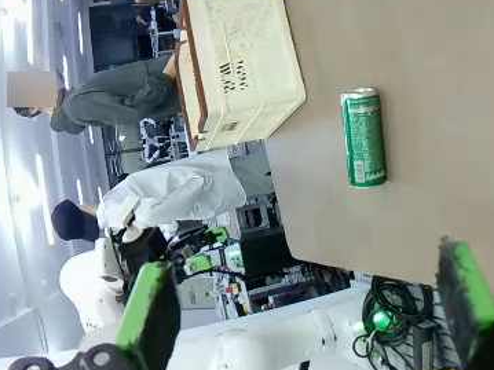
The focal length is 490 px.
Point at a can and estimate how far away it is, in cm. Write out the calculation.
Location: (363, 138)
Opposite edges: (359, 88), (369, 187)
Span in pixels = sqrt((369 - 359)^2 + (187 - 88)^2) = 100 px
Physical span: about 13.9 cm
Depth = focal length * physical span / span in pixels = 490 * 13.9 / 100 = 68.1 cm
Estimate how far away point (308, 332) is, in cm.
103.8
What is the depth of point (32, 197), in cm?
431.5
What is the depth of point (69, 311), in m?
4.57
